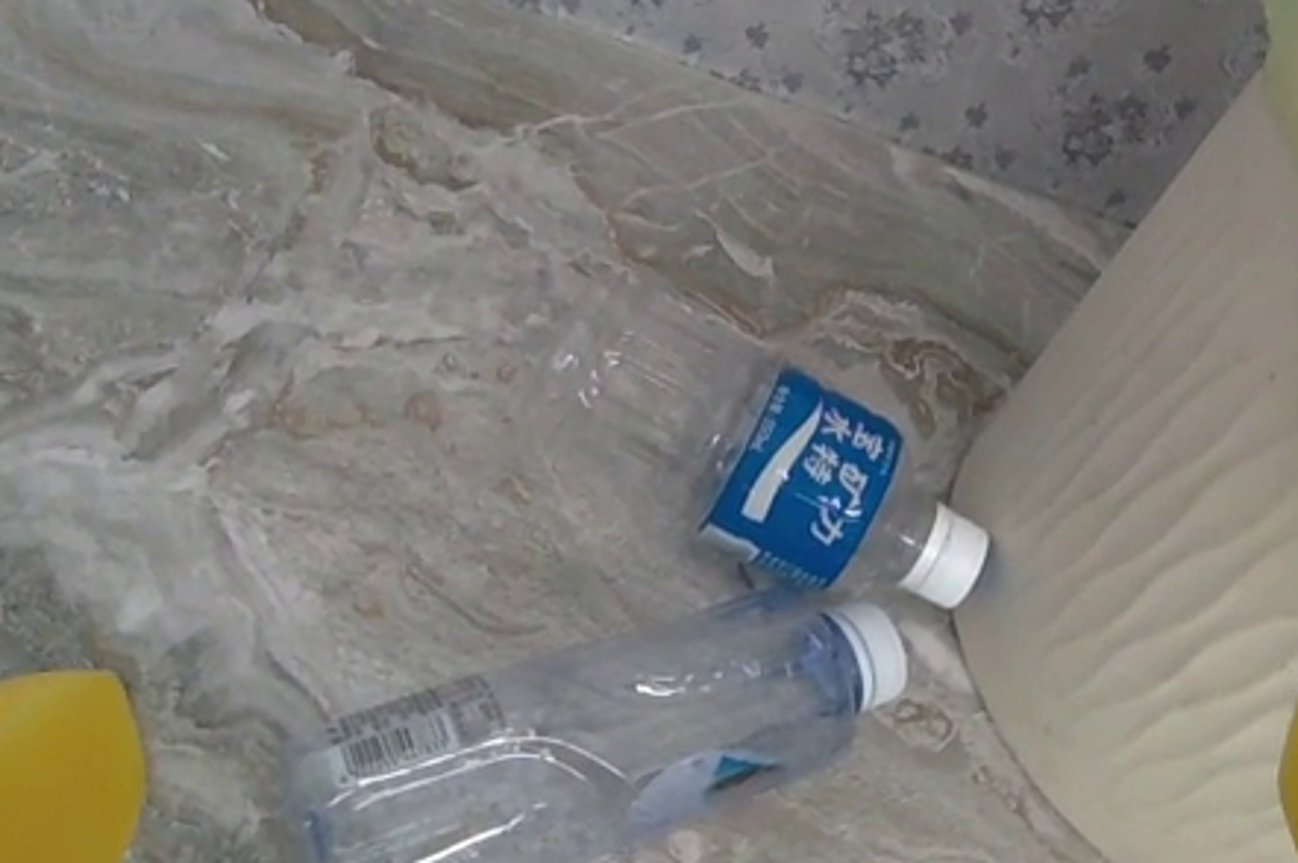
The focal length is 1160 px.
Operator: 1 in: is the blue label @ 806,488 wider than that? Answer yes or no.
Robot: yes
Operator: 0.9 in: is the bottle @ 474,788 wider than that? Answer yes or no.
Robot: yes
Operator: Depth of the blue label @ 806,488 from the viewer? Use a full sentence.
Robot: The distance between the camera and the blue label @ 806,488 comes out to 14.2 in.
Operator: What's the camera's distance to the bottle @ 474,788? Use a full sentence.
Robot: The range from the camera to the bottle @ 474,788 is 11.4 in.
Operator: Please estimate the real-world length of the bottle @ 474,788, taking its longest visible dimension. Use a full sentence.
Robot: In the real world, the longest dimension of the bottle @ 474,788 is about 7.1 in.
